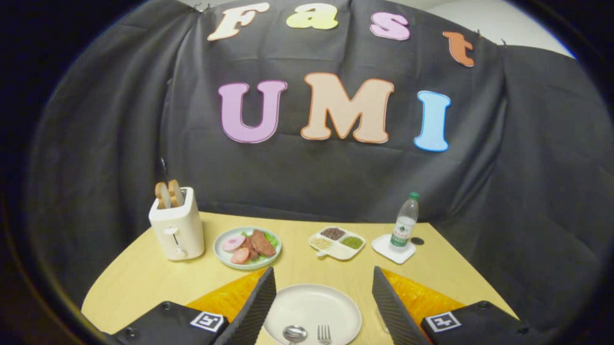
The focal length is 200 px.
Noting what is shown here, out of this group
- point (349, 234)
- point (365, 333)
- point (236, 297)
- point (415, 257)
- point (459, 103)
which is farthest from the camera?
point (459, 103)

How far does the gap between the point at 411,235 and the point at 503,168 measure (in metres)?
0.723

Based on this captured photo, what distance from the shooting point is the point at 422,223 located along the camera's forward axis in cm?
85.0

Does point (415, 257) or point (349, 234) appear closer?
point (415, 257)

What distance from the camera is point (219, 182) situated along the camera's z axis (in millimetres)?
890

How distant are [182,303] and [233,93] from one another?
2.904ft

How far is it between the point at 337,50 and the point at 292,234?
0.902 metres

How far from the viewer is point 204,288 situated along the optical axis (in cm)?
36.3

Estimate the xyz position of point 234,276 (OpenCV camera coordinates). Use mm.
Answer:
(-195, 294, 432)

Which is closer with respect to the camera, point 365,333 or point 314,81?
point 365,333

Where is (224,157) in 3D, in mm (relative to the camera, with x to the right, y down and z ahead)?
(-372, -86, 865)

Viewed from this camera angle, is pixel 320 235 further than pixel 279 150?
No

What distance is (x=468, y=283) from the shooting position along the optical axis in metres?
0.362

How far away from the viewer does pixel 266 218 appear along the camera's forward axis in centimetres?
92.4

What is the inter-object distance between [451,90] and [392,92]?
341mm

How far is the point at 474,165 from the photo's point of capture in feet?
2.577

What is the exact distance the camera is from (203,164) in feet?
2.860

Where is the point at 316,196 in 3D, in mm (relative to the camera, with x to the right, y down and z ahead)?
(43, 120, 890)

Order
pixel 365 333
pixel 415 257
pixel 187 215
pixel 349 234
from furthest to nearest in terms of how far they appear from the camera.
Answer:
pixel 349 234 → pixel 415 257 → pixel 187 215 → pixel 365 333

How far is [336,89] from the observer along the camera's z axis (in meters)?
0.792

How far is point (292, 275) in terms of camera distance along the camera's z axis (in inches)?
18.28

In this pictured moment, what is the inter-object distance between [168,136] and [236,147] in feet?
1.320

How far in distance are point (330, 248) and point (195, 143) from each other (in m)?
0.789
